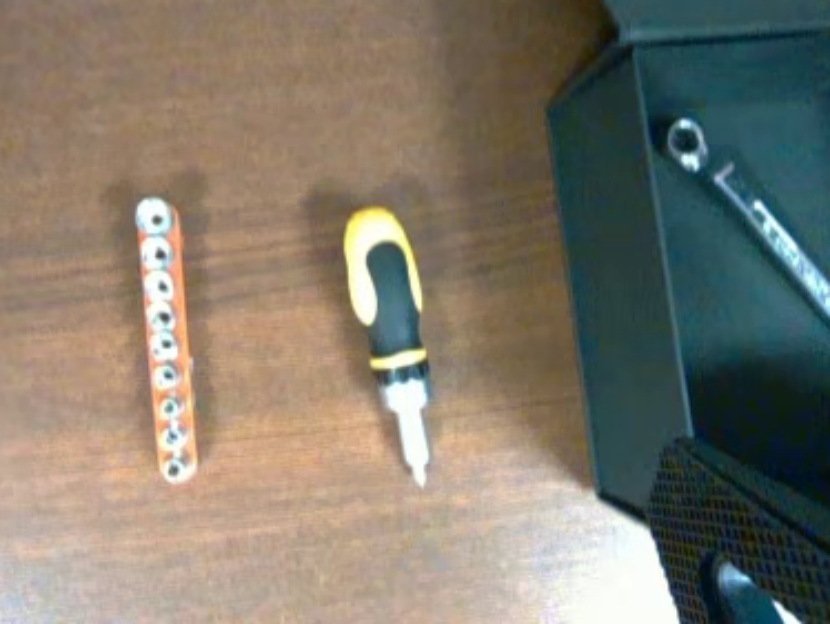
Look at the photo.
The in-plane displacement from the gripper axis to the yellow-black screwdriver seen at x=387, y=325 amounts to 3 cm to the right and 10 cm down.
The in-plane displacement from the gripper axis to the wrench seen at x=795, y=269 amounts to 22 cm to the right and 9 cm down.
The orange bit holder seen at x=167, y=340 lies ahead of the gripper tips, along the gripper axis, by 19 cm.
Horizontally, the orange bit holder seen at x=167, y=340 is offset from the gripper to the left.
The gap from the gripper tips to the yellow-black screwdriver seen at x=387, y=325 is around 21 cm.
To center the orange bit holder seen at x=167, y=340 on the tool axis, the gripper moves 6 cm to the left and 11 cm down.
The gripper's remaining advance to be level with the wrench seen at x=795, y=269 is 22 cm.
